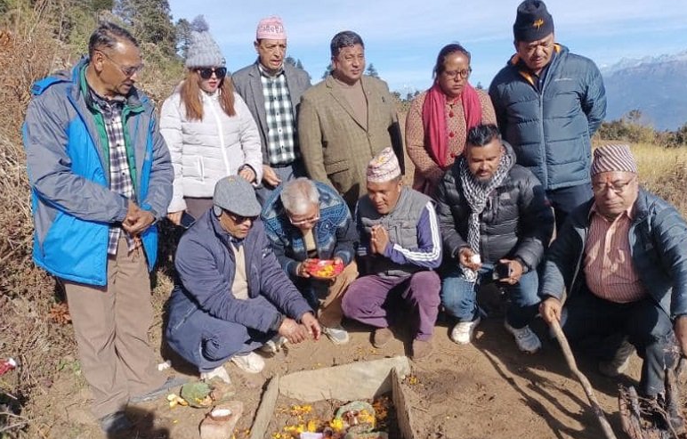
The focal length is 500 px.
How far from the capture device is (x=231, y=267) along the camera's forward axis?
3413 millimetres

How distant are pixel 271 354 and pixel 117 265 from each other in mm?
1332

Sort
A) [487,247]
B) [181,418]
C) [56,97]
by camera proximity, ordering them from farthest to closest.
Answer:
1. [487,247]
2. [181,418]
3. [56,97]

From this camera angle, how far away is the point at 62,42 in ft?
18.4

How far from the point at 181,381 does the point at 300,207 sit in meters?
1.49

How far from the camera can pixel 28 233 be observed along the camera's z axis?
149 inches

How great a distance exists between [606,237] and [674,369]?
2.65ft

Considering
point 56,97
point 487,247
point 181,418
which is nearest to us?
point 56,97

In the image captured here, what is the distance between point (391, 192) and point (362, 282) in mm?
795

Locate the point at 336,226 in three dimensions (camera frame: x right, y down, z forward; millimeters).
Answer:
(-51, 54, 3824)

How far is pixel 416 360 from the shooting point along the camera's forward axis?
3695 mm

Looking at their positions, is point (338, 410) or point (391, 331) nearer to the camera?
point (338, 410)

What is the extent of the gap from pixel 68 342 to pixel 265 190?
6.22 feet

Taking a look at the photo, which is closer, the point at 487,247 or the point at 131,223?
the point at 131,223

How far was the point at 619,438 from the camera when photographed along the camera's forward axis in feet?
9.09

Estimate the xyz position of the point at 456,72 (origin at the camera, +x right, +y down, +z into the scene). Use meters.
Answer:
(0.84, -1.09, 3.75)

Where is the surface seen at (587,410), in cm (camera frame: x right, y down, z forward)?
(149, 116, 306)

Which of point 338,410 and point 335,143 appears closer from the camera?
point 338,410

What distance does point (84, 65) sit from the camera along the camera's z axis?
2.83 m

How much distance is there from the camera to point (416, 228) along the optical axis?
12.1 feet

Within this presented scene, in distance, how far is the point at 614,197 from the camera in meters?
2.82

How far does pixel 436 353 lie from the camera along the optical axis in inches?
149

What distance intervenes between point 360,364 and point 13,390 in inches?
86.6
